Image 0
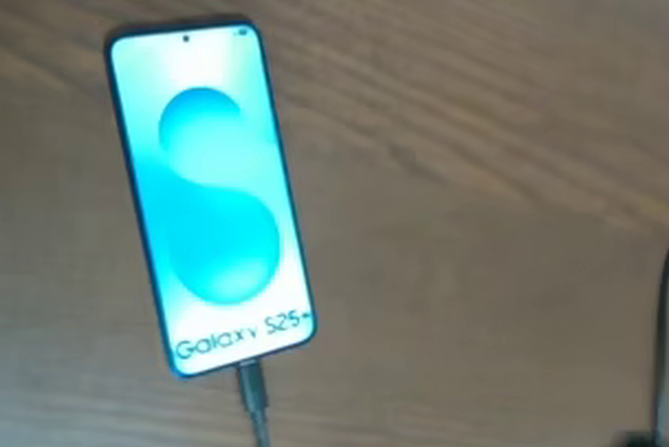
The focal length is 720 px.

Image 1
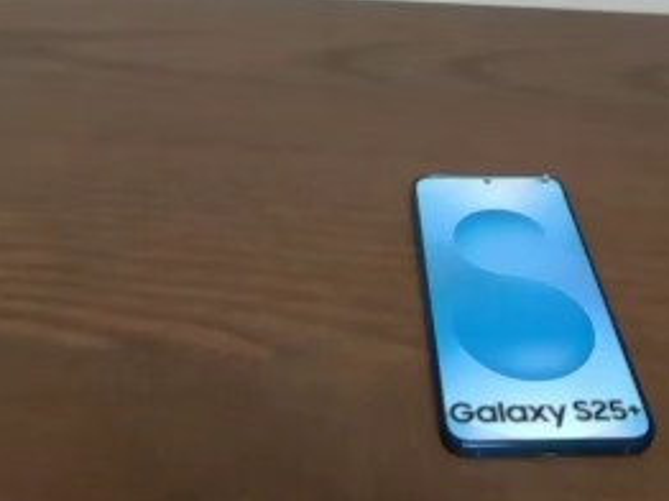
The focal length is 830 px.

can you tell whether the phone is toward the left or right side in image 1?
Right
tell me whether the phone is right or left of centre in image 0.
Left
